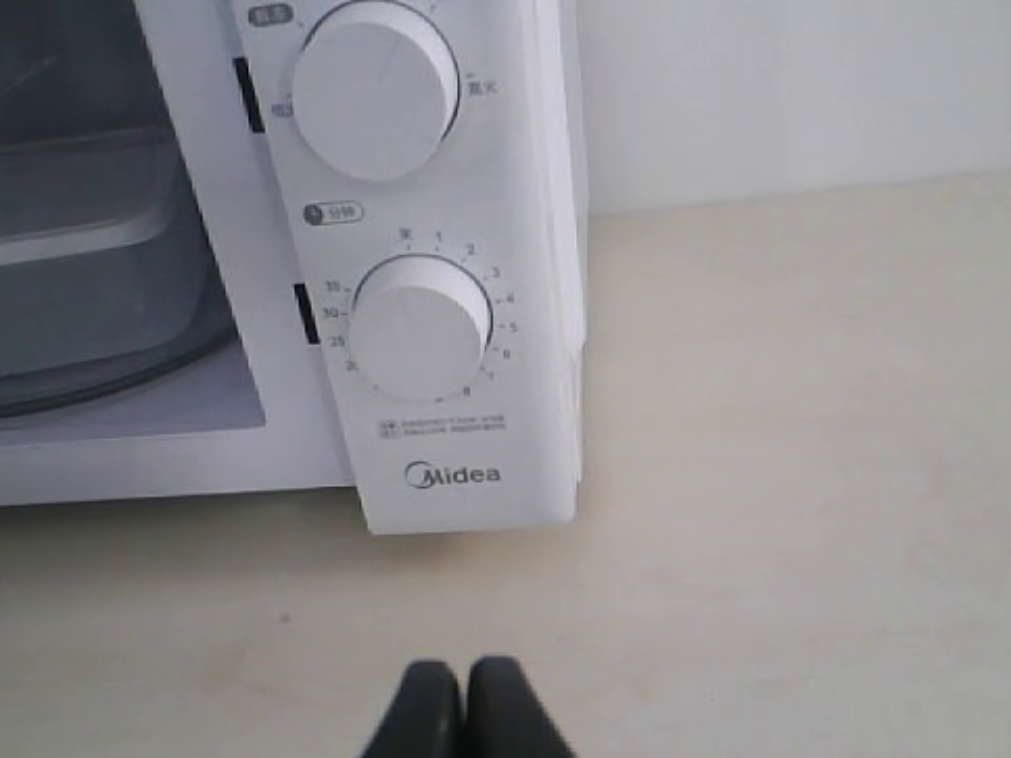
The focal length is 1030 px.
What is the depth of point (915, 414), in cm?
44.1
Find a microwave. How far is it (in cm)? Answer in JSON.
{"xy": [138, 249], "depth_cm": 43.0}
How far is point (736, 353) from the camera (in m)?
0.50
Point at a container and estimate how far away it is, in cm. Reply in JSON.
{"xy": [40, 255], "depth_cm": 42.6}
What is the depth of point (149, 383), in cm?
46.9
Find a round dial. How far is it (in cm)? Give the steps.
Location: (374, 74)
Edge pixels: (305, 50), (445, 130)
Apparent size = √((445 − 305)² + (130 − 50)²) = 161 px
Real size ≈ 4.2 cm
Depth = focal length × real size / apparent size = 1030 × 4.2 / 161 = 26.9 cm
